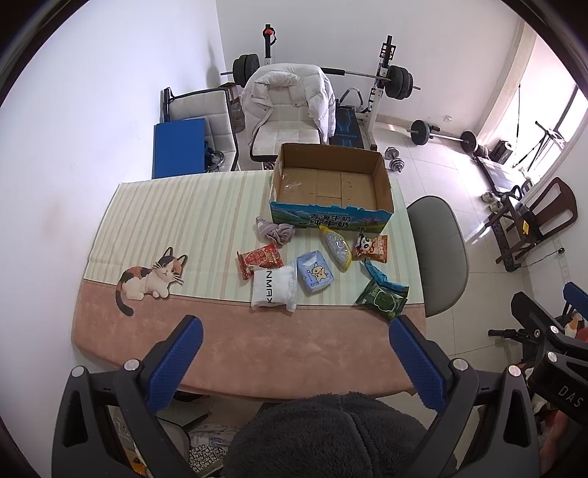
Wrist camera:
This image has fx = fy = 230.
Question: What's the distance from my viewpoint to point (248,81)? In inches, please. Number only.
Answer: 44.1

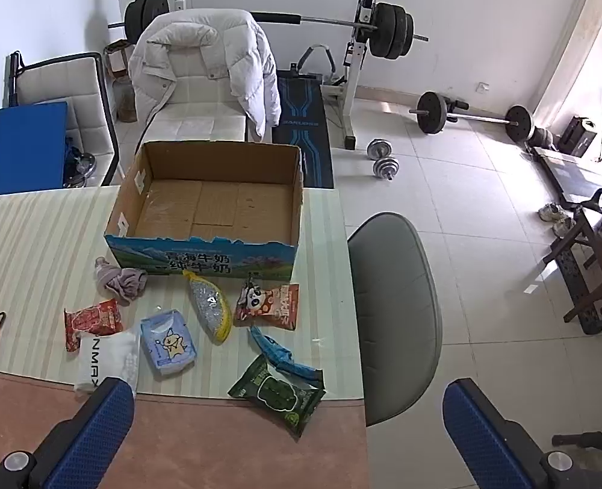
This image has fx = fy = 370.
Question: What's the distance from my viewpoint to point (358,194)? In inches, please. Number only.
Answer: 70.3

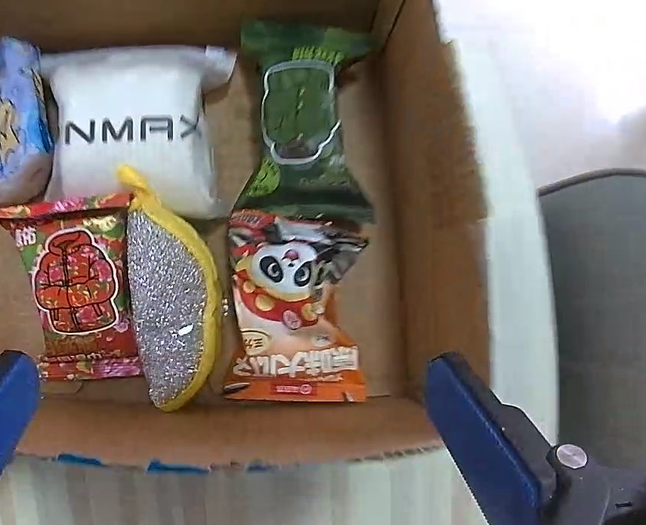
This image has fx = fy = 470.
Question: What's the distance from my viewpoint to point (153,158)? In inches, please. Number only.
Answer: 9.1

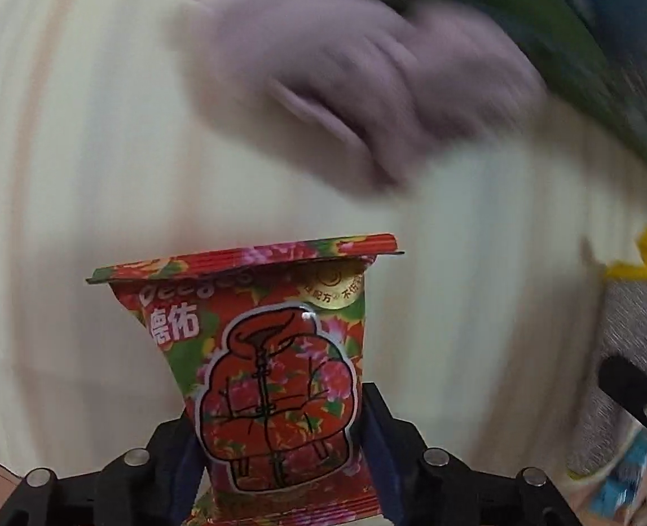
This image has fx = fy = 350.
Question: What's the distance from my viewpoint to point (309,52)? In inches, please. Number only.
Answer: 3.8

